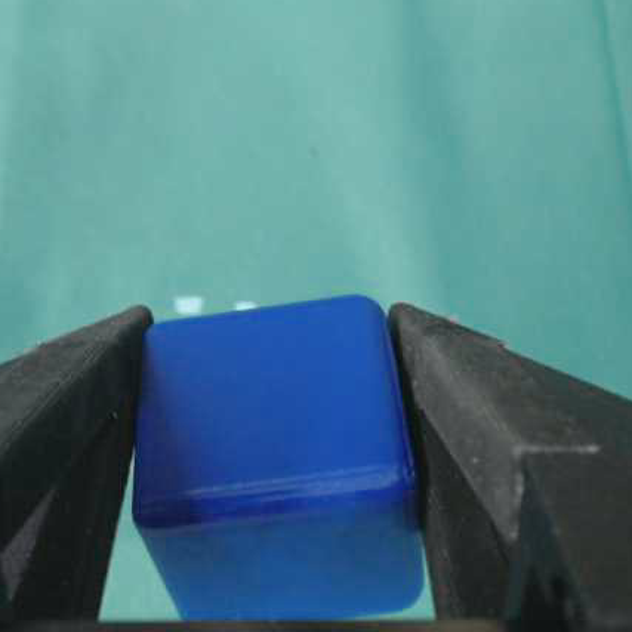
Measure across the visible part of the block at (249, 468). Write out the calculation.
Actual span ≈ 3.8 cm
Edges: (133, 482), (411, 450)
Span in the image = √((411 - 133)² + (482 - 450)²) = 280 px
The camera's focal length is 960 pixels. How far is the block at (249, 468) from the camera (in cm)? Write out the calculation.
Distance = focal length × actual span / span in the image = 960 × 3.8 / 280 = 13.0 cm
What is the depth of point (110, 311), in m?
0.345
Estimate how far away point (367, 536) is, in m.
0.134
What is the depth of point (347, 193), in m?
0.367
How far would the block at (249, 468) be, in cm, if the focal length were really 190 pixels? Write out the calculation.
Distance = focal length × actual span / span in the image = 190 × 3.8 / 280 = 2.6 cm
